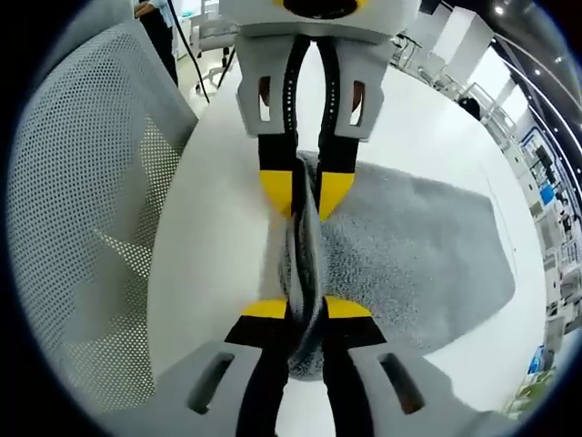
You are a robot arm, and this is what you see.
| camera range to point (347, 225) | 0.141 m |
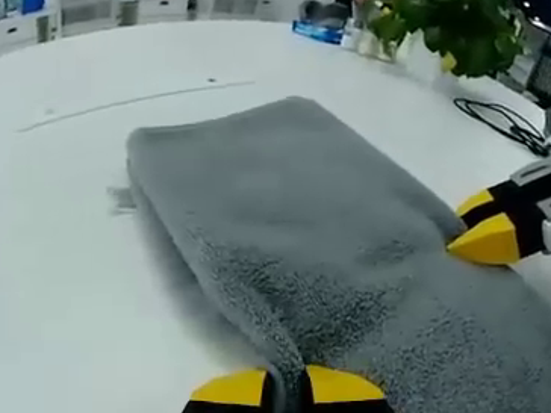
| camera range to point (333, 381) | 0.089 m |
